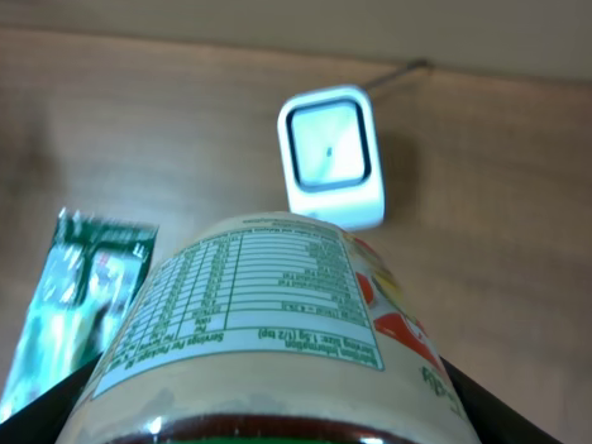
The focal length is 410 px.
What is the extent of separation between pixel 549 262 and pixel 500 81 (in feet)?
0.668

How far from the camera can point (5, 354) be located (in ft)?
1.547

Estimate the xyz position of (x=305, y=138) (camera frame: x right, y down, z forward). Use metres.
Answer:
(0.008, -0.080, 0.397)

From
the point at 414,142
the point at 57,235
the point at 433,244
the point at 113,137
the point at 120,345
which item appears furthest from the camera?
the point at 113,137

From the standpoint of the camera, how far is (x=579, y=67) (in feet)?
1.413

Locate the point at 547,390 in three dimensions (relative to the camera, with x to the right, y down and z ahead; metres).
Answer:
(0.222, 0.150, 0.376)

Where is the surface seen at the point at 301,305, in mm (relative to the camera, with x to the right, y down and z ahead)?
(1, 13, 64)

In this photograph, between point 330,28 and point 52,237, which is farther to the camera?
point 52,237

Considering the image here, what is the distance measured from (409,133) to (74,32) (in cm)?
52.1

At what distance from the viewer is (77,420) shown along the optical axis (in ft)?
0.189

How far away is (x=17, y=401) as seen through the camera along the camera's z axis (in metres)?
0.412

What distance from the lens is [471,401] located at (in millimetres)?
72

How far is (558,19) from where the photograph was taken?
0.383 m

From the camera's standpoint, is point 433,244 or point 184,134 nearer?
point 433,244

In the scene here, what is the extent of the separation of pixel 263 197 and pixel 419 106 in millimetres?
204

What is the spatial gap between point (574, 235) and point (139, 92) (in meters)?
0.535

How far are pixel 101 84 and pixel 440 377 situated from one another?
24.39 inches

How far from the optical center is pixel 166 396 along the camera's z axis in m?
0.051

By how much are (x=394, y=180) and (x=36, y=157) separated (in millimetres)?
479

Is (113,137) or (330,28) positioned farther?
(113,137)

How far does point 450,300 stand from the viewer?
1.346ft

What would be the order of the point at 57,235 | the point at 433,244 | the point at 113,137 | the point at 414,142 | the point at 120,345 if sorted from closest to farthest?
the point at 120,345, the point at 433,244, the point at 414,142, the point at 57,235, the point at 113,137

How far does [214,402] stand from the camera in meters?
0.049
